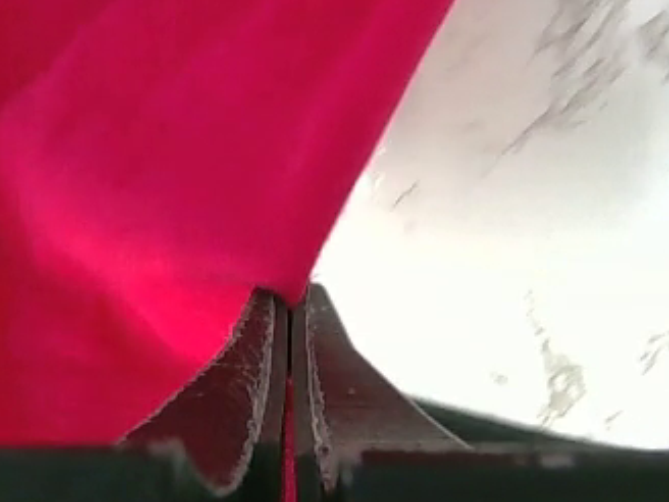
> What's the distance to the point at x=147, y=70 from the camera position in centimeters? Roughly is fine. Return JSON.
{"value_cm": 22}
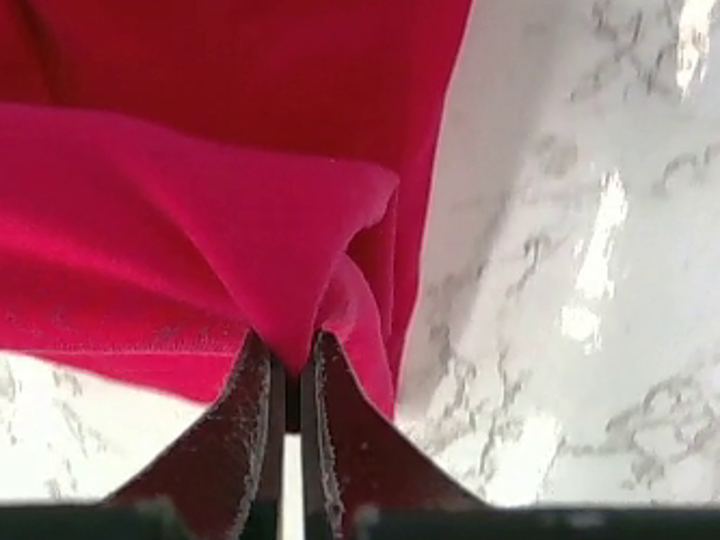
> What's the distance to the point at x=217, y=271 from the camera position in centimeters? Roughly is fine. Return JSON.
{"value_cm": 14}
